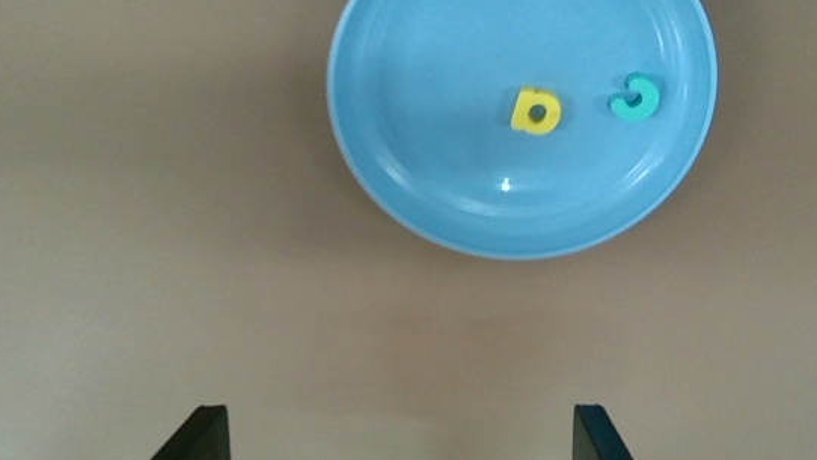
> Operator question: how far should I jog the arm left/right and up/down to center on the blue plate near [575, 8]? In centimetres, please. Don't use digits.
Right: eight centimetres, then up: fourteen centimetres
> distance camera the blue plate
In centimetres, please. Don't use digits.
Twenty-nine centimetres
